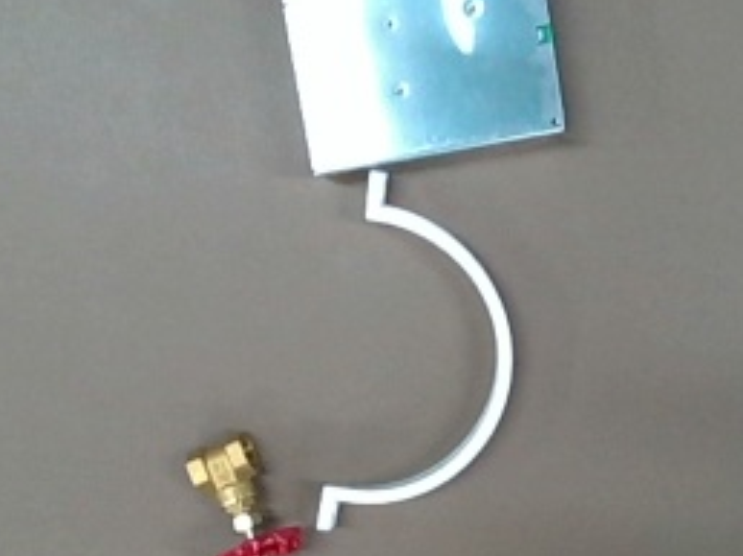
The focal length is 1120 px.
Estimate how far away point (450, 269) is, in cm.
61.5
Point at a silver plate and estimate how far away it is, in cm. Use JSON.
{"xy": [421, 56], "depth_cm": 56.0}
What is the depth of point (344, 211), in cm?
61.3
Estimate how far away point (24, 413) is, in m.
0.643
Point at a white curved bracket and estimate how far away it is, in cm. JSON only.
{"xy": [384, 214], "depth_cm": 59.2}
